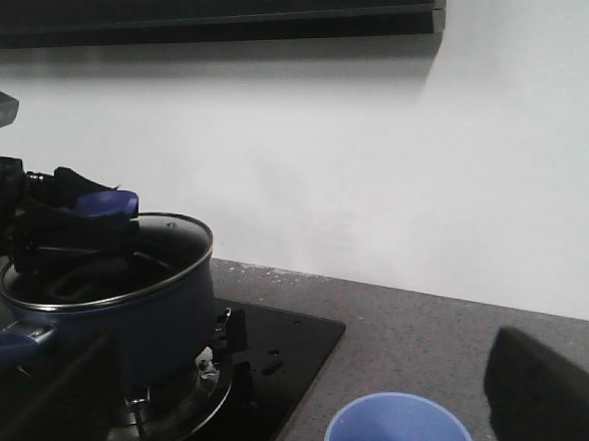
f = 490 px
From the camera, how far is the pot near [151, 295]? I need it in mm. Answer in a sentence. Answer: In this image, the depth of the pot near [151, 295] is roughly 359 millimetres.
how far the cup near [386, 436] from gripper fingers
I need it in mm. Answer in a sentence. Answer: Distance from the claw tips to the cup near [386, 436] is estimated at 226 millimetres.
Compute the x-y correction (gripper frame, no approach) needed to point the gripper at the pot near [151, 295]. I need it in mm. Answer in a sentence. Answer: The alignment correction needed for the pot near [151, 295] in the gripper frame is 116 millimetres left and 100 millimetres down.
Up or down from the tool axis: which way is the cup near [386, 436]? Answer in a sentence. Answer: In the gripper's own frame, pointing straight at the cup near [386, 436] requires the gripper to move down.
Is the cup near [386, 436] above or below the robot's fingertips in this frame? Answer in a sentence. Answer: The cup near [386, 436] appears below the robot's fingertips in the frame.
